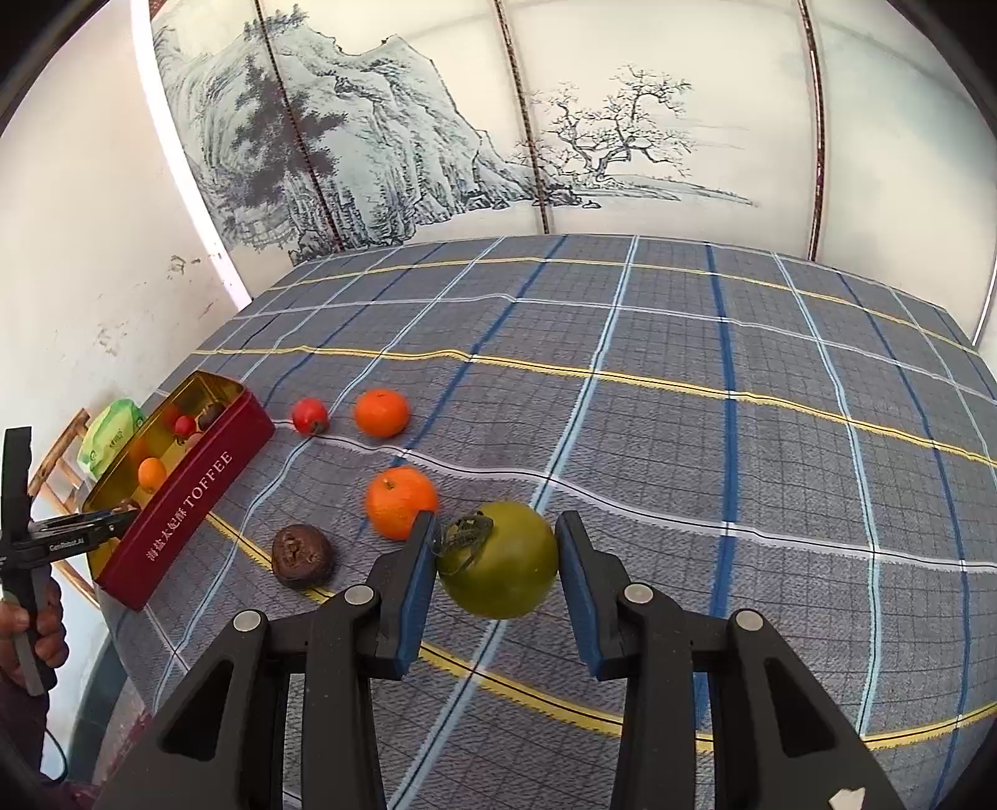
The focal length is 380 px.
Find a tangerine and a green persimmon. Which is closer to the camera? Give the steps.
Tangerine: pixel (401, 501), depth ≈ 19.5 cm
Green persimmon: pixel (501, 560), depth ≈ 10.1 cm
Depths: 10.1 < 19.5
Closer to the camera: green persimmon
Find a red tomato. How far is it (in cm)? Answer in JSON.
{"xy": [310, 415], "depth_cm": 28.2}
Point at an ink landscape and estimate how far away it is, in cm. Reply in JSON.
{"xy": [386, 155], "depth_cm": 60.6}
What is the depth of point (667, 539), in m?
0.178
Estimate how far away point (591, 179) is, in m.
0.543
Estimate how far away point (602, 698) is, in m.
0.129
